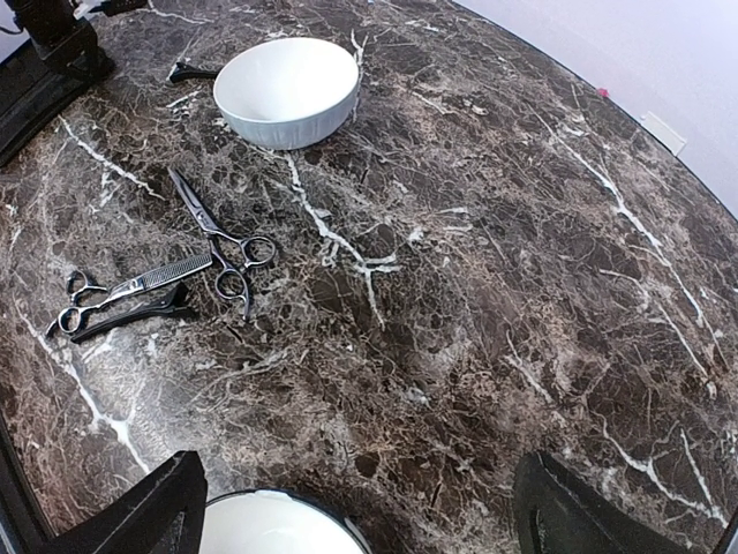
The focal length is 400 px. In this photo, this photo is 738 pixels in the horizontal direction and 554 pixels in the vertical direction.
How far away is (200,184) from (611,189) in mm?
384

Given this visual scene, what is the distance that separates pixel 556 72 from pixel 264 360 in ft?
1.48

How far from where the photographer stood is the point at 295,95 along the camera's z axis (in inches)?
13.02

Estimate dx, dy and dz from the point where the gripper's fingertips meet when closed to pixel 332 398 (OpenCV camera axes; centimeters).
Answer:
(-1.7, 2.7, 15.8)

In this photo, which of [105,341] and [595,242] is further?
[595,242]

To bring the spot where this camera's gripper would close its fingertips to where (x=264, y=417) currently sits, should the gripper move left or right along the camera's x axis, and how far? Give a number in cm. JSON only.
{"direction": "left", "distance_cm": 6.2}

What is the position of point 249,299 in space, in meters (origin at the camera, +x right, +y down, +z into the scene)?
(-0.079, 0.015, 0.279)

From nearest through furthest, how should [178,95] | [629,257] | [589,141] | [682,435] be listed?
[682,435] < [629,257] < [589,141] < [178,95]

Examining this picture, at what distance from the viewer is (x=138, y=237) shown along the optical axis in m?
0.30

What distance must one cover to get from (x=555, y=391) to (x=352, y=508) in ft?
0.53

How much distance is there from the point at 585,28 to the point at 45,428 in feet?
2.28

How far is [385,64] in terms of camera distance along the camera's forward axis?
0.39 metres

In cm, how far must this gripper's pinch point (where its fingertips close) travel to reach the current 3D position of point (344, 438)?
15.6

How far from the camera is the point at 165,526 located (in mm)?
72

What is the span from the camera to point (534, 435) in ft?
0.78

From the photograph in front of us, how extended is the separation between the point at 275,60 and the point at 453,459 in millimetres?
352

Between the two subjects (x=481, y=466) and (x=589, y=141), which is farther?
(x=589, y=141)

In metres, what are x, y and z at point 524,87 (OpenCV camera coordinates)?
(0.183, -0.211, 0.377)

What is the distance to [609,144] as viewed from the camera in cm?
34.6

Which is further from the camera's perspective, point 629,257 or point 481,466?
point 629,257

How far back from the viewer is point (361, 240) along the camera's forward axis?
0.979ft

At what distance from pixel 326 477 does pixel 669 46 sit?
0.54m

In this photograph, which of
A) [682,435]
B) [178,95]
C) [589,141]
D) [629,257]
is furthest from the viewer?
[178,95]

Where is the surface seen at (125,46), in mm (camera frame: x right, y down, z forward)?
(-336, -333, 434)

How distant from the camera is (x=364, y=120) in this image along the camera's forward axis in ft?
1.15

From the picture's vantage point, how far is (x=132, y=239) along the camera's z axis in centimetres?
30.1

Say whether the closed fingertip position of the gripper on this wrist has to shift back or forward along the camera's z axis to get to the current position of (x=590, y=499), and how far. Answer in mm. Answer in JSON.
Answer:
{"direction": "back", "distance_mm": 30}
